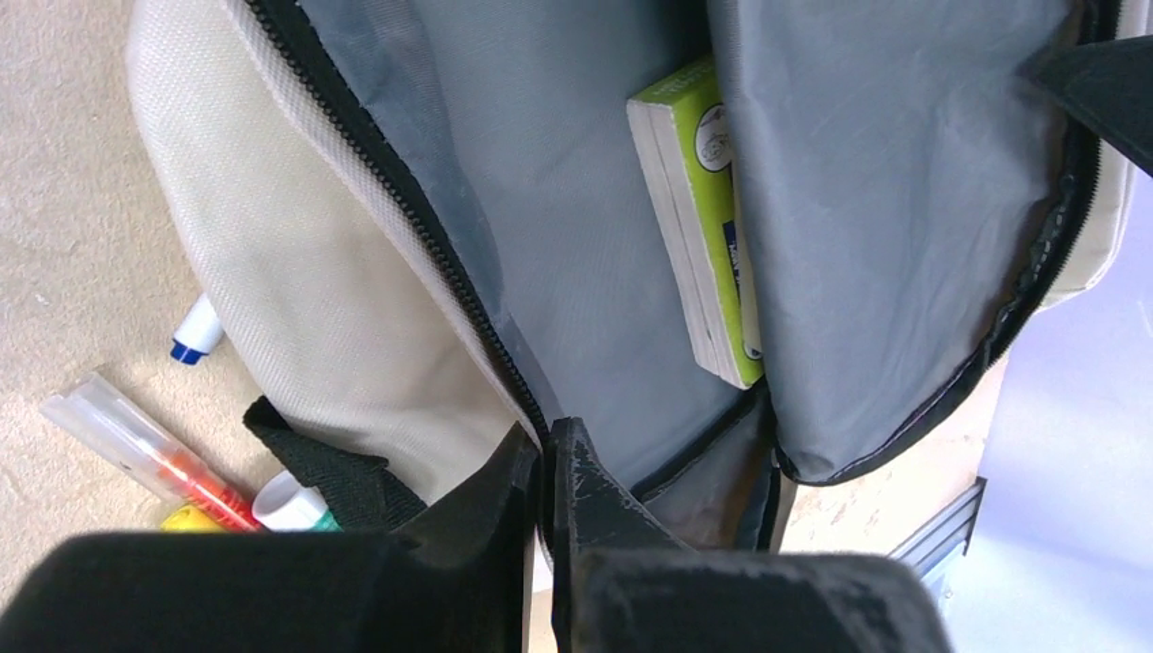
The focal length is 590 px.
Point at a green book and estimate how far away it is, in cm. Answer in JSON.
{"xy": [679, 123], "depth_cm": 19.4}
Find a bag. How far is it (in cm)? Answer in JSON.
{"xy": [454, 200], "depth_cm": 17.7}
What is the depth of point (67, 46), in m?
0.132
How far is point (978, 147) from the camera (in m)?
0.214
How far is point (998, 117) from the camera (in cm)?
21.0
